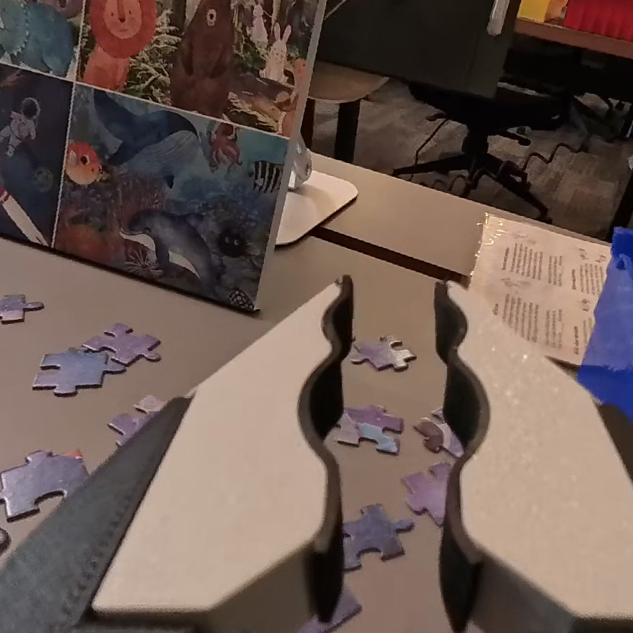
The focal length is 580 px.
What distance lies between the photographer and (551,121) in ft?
6.905

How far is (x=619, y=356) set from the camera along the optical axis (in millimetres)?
256

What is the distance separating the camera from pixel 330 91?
0.384m

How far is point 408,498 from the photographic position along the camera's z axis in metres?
0.267

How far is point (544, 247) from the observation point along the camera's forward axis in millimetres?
509

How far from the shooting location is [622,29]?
134.5cm

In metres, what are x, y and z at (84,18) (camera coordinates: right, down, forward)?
(-0.138, -0.185, 0.393)

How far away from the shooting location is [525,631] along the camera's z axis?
0.213 ft

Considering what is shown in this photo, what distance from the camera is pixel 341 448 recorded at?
0.293 m

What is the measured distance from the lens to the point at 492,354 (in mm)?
100
